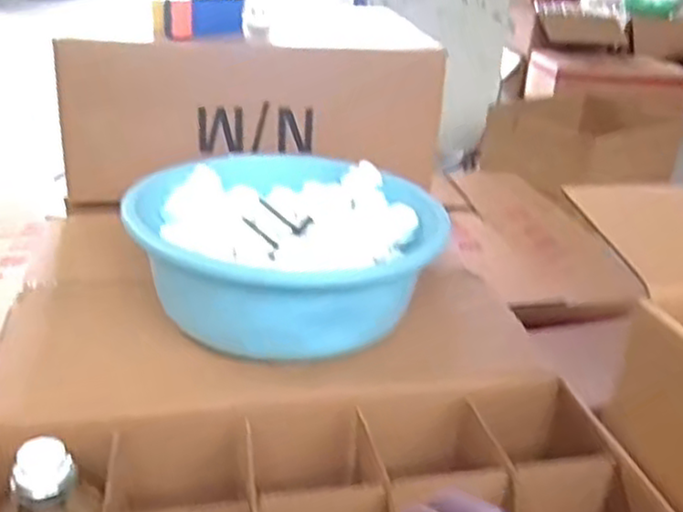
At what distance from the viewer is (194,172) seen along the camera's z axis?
2.954ft

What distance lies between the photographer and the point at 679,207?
832 mm

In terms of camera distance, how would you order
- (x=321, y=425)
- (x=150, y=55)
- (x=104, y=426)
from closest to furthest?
(x=104, y=426)
(x=321, y=425)
(x=150, y=55)

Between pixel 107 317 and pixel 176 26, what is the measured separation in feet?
1.472

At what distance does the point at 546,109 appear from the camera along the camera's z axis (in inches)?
92.82

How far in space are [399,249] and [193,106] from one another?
1.353ft

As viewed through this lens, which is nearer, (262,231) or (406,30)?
(262,231)

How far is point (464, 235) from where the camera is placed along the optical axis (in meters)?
1.543

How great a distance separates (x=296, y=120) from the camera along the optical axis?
110.8 centimetres

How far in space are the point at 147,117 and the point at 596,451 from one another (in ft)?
2.436

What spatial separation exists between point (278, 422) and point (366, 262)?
0.684 ft

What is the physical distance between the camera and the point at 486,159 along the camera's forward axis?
8.159 feet

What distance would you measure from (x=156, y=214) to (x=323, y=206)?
0.202 metres

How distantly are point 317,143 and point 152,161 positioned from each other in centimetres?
24.9

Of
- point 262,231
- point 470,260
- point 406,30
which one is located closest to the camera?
point 262,231

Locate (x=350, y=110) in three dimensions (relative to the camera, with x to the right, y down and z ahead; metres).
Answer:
(0.013, -0.221, 1.109)

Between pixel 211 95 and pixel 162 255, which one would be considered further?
pixel 211 95

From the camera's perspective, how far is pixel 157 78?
3.420 ft

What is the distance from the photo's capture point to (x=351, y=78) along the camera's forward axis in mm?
1086

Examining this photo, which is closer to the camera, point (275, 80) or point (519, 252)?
point (275, 80)

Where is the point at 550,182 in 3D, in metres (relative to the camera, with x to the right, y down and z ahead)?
(0.692, -0.242, 2.418)

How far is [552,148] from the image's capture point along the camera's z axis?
7.769 ft

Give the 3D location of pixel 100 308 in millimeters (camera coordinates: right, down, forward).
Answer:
(-273, 59, 836)
